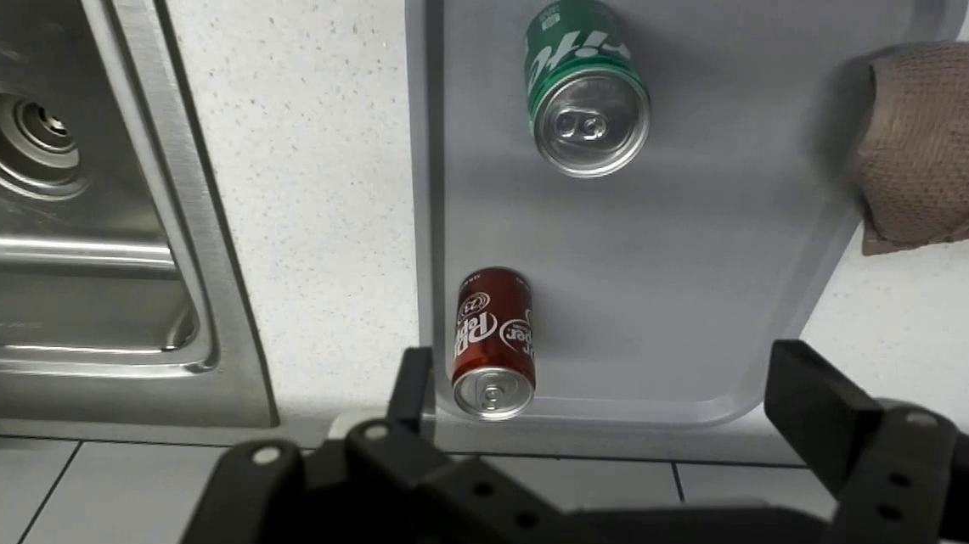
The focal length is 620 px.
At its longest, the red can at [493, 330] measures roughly 11.4 centimeters.
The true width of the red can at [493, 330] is 5.3 centimeters.
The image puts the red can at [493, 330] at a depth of 41.8 centimeters.
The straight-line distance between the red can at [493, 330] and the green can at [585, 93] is 18.5 centimeters.
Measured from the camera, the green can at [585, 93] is 27.7 centimeters away.
